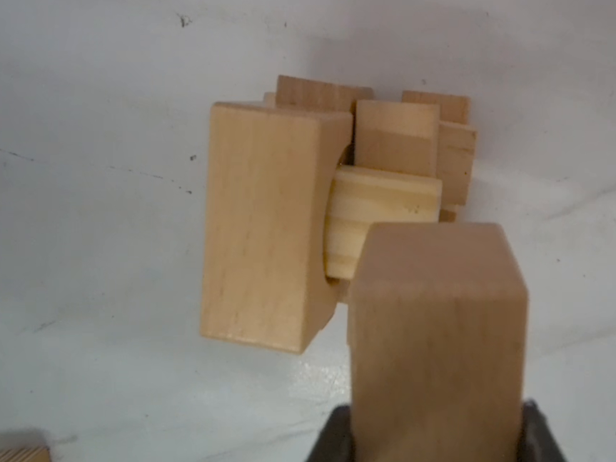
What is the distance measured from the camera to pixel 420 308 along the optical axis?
0.078 m

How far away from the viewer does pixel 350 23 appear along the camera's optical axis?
0.592ft

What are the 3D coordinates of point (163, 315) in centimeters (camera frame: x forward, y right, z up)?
(24.2, -5.9, -3.3)

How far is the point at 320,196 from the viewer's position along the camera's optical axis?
0.127 meters

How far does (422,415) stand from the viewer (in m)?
0.082

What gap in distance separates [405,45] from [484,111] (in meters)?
0.039

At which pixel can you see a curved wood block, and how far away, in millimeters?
(439, 346), 79 millimeters

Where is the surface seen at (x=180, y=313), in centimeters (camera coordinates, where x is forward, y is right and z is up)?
(23.8, -5.2, -3.2)

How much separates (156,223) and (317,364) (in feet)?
0.294

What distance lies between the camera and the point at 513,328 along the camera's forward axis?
0.075 metres

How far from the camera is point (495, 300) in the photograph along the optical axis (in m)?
0.075

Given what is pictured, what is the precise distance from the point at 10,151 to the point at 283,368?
0.495ft

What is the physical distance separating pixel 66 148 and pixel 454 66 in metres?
0.172

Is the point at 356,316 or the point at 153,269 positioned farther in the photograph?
the point at 153,269

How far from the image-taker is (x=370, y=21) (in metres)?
0.177

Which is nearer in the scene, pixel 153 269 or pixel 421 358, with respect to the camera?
pixel 421 358

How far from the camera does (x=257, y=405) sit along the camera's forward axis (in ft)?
0.772
